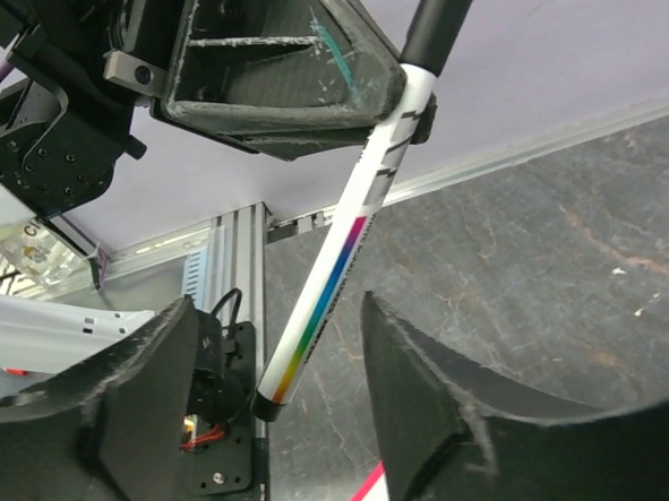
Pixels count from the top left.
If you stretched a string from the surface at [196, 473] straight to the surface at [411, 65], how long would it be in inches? about 4.0 in
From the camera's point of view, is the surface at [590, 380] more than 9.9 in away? yes
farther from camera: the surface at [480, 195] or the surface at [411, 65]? the surface at [480, 195]
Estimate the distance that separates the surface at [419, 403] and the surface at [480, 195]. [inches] about 22.8 in
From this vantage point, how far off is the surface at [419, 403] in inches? about 2.8 in
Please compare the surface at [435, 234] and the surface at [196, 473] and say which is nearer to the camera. the surface at [196, 473]
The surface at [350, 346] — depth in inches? about 4.0 in
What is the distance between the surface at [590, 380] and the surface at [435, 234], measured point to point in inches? about 9.0 in
